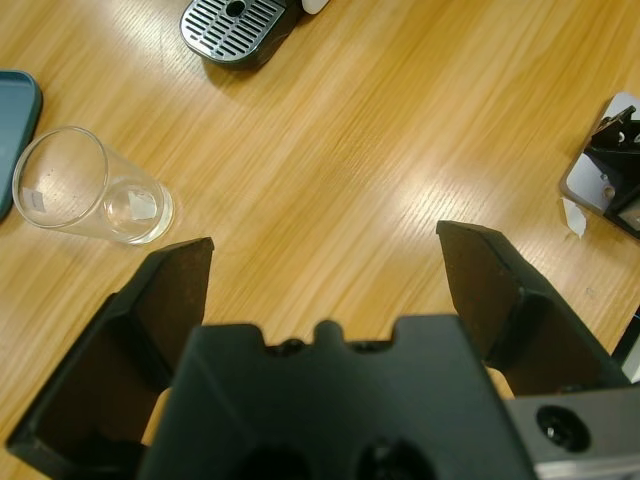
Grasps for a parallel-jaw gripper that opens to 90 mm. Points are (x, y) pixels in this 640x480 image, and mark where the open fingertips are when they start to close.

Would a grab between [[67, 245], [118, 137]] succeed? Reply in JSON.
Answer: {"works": true}

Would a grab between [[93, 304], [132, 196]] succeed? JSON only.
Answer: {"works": false, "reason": "finger_hits_object"}

